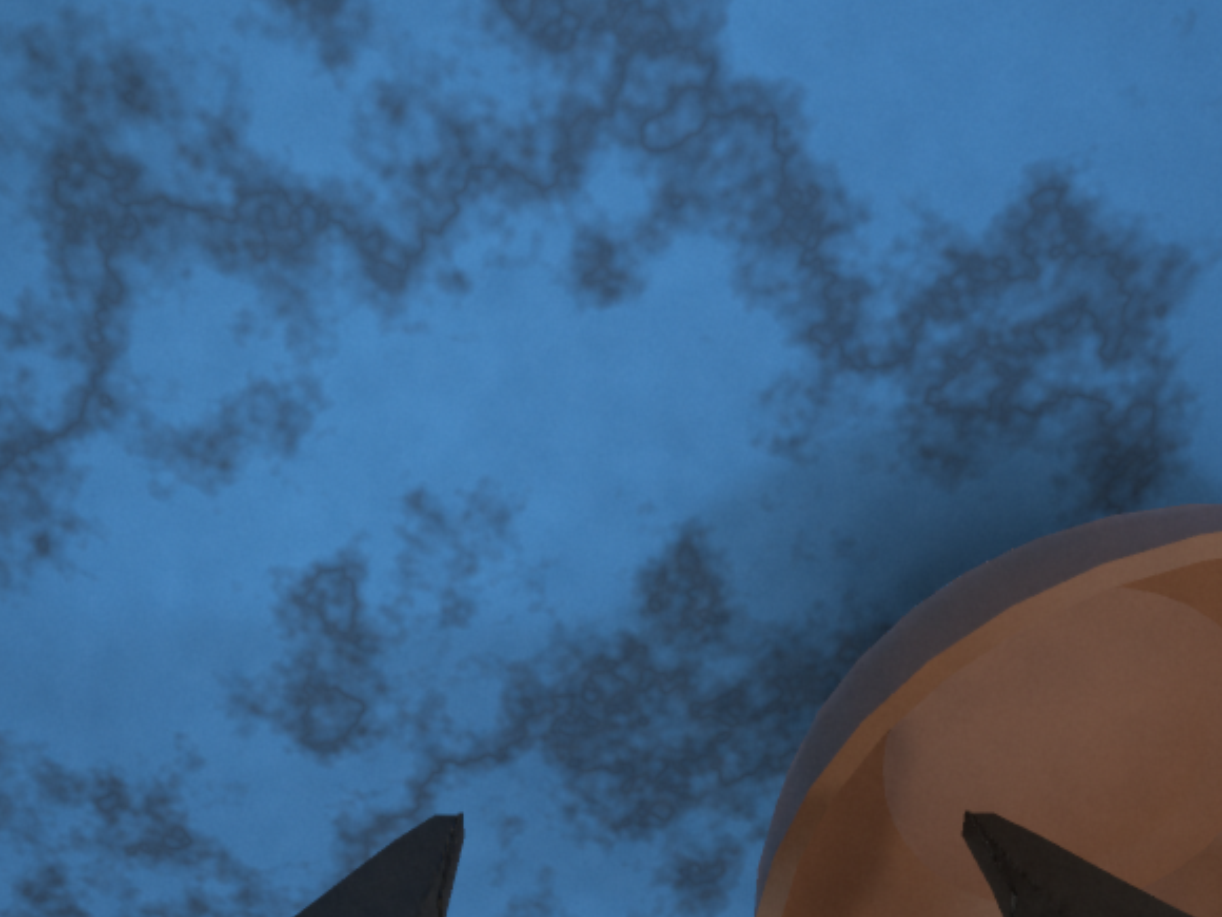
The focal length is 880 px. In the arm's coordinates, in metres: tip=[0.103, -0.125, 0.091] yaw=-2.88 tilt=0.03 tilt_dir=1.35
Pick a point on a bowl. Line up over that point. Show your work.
Bowl: at (1102, 751)
Going straight down, the gripper lands at: (702, 730)
Error right in the picture ~ 0.066 m
Error up in the picture ~ 0.000 m
Picture right, in the arm's axes = (cos(yaw), sin(yaw)) = (cos(-2.88), sin(-2.88)) = (-0.966, -0.259)
Picture up, in the arm's axes = (-sin(yaw), cos(yaw)) = (0.259, -0.966)
Move = error right * picture right + error up * picture up = 0.066 * (-0.966, -0.259) + 0.000 * (0.259, -0.966) = (-0.064, -0.017) m
Target = tip + move = (0.103, -0.125) + (-0.064, -0.017) = (0.039, -0.142) m
Distance to move = sqrt((-0.064)**2 + (-0.017)**2) = 0.066 m
Lined up to begin with (within 0.02 m)? 0.066 >= 0.02, so no
